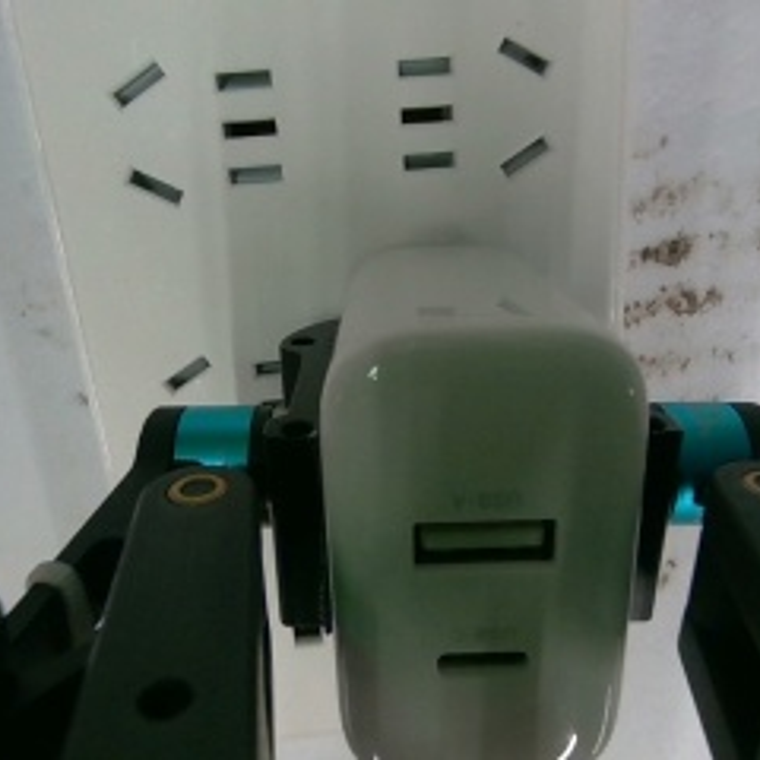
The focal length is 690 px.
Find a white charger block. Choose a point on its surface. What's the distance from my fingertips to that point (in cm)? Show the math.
Where the fingertips would meet: pixel (430, 419), depth ≈ 11.2 cm
White charger block: pixel (486, 403), depth ≈ 6.6 cm
Ahead = object depth - fingertip depth = 6.6 - 11.2 = -4.6 cm
Right of the fingertips ≈ 0.2 cm
Down from the fingertips ≈ -0.4 cm
Distance = √(ahead² + right² + down²) = √((-4.6)² + 0.2² + (-0.4)²) = 4.6 cm
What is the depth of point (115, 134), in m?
0.10
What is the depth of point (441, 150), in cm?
10.1
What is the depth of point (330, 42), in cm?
9.4
